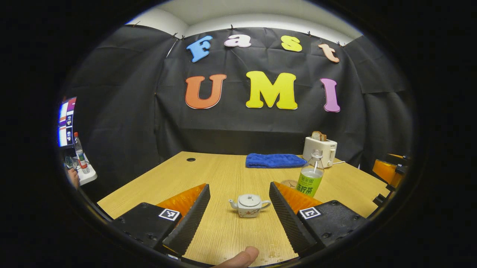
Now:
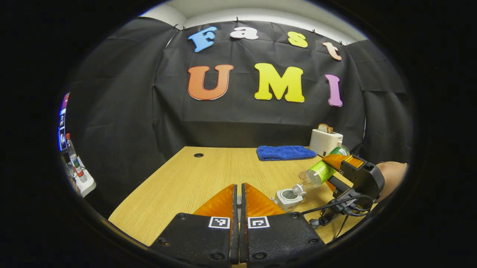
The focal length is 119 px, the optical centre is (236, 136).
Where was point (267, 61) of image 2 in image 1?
[258, 69]
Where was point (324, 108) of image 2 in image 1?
[319, 114]
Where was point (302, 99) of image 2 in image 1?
[294, 106]
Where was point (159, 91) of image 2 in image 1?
[160, 100]
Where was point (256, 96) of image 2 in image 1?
[247, 104]
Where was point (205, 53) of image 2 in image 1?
[201, 62]
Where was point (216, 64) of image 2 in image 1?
[211, 74]
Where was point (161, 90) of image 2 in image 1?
[162, 99]
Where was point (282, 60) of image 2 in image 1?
[274, 67]
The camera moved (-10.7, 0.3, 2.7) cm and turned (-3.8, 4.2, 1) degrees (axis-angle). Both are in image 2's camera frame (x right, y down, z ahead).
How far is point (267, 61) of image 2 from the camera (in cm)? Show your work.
Match in image 1: (258, 69)
Lens distortion: too large to triangulate
Depth by eye ≈ 63.0 cm
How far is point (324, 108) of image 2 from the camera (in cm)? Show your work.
Match in image 1: (319, 114)
Lens distortion: too large to triangulate
Depth by eye ≈ 65.8 cm
